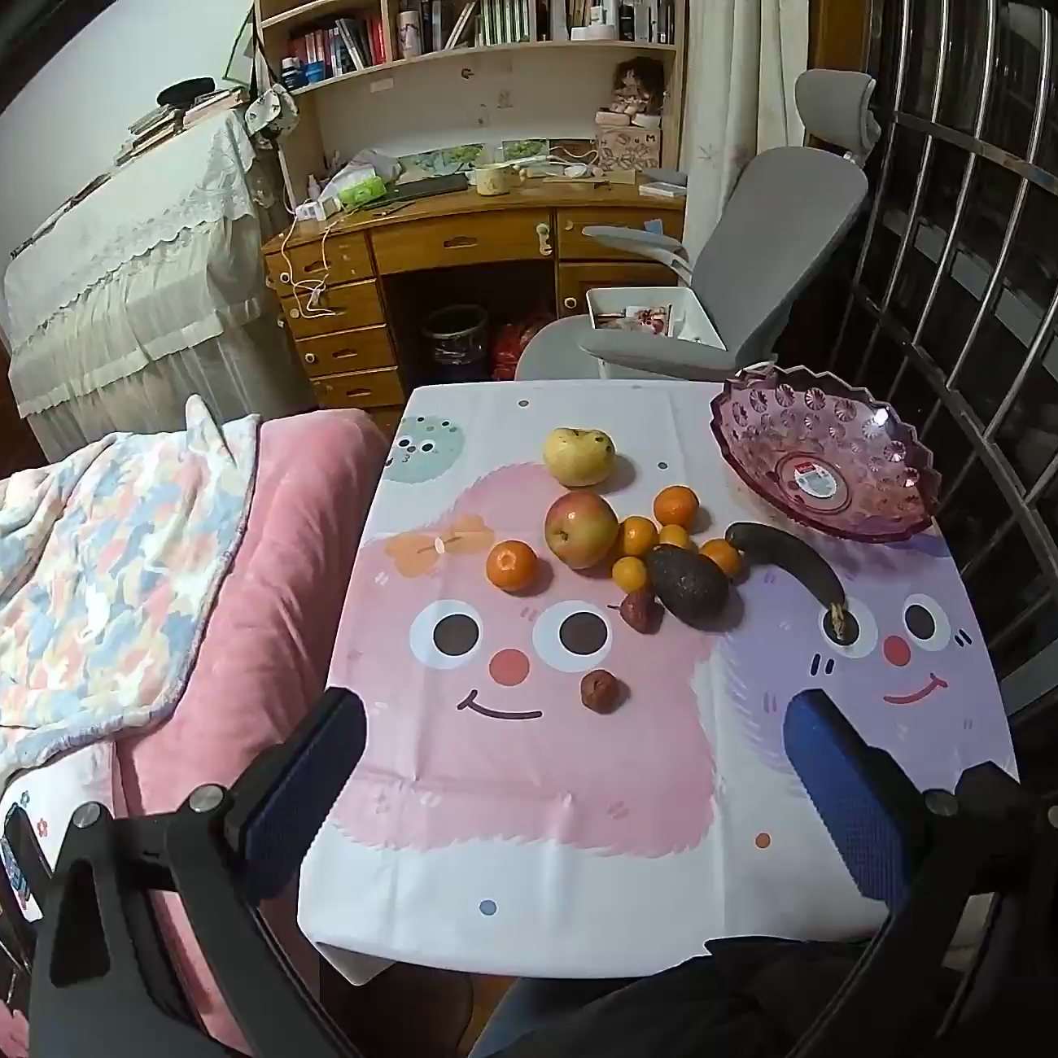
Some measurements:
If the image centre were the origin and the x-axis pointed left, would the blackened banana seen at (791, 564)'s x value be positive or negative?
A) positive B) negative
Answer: B) negative
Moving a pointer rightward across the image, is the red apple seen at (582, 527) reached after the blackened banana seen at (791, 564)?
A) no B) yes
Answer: A) no
